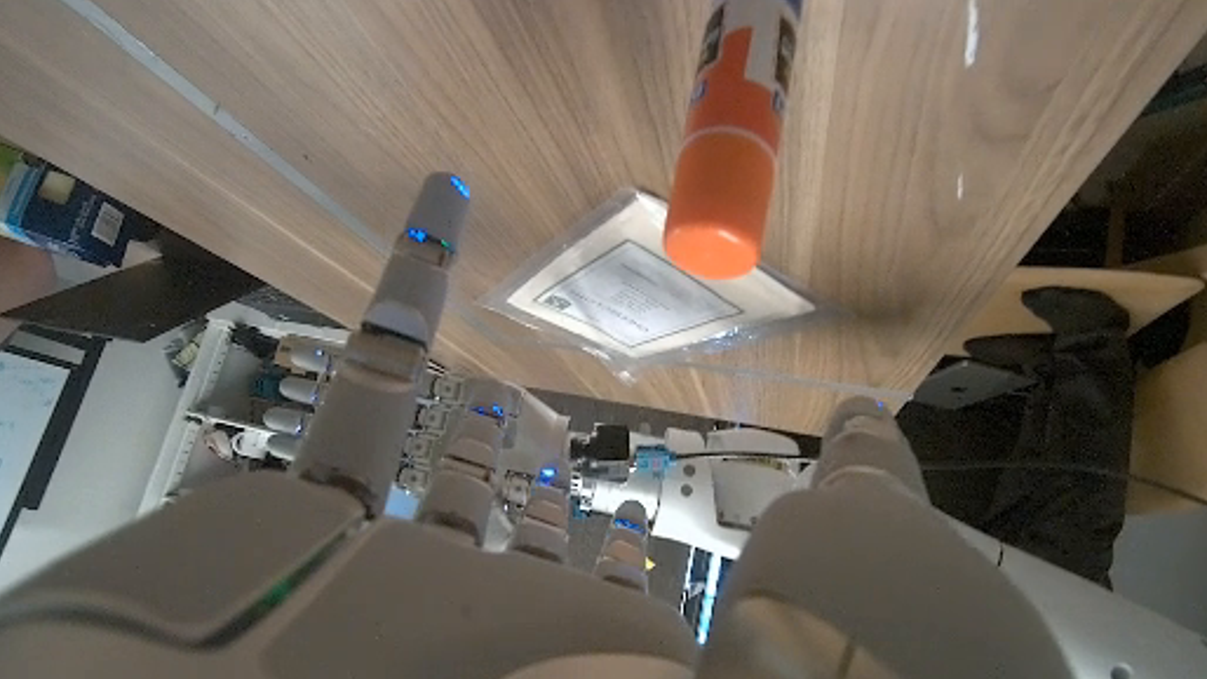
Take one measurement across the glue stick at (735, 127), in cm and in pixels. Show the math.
True span ~ 2.5 cm
Edges: (686, 118), (781, 136)
Span in pixels = sqrt((781 - 686)**2 + (136 - 118)**2) = 97 px
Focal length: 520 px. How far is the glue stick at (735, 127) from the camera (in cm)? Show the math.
Depth = focal length * true span / span in pixels = 520 * 2.5 / 97 = 13.4 cm
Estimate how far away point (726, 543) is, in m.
0.346
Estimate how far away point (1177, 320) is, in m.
1.031
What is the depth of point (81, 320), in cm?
63.9
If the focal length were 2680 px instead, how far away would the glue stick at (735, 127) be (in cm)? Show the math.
Depth = focal length * true span / span in pixels = 2680 * 2.5 / 97 = 69.1 cm
